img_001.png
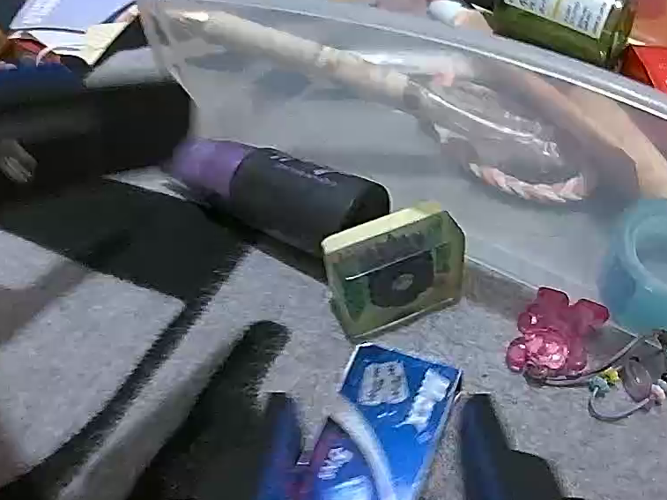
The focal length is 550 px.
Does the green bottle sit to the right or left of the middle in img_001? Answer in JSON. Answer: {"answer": "right"}
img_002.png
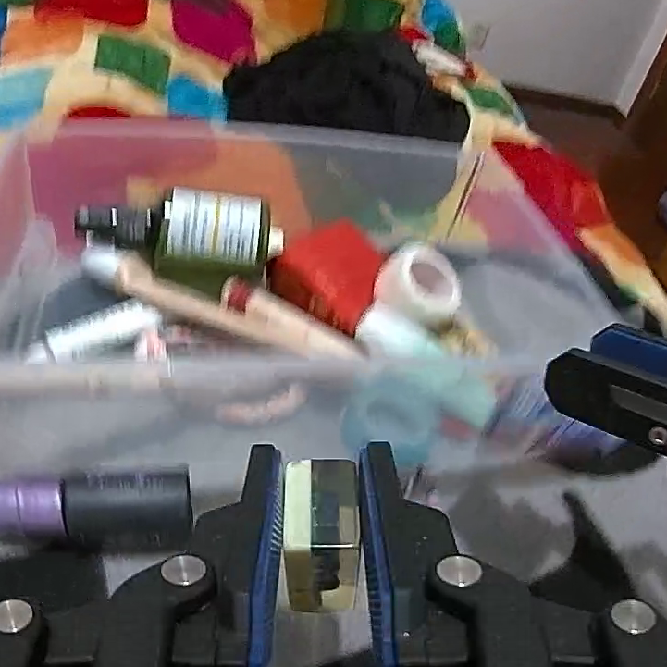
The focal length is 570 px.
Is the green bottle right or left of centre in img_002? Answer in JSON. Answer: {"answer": "left"}
